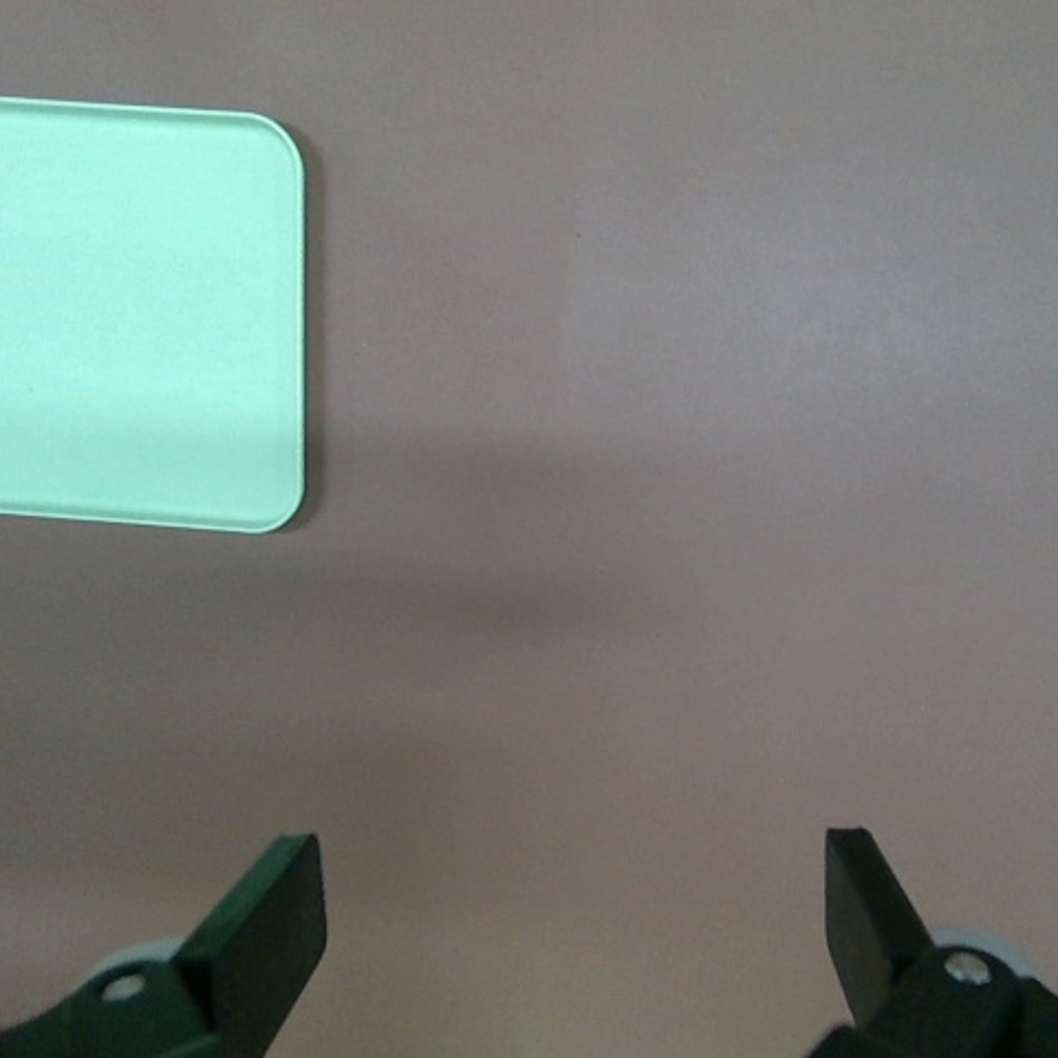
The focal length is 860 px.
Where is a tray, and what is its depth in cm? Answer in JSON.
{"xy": [113, 247], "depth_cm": 54.9}
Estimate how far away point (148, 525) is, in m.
0.59
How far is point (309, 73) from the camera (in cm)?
52.8
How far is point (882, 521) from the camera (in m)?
0.56
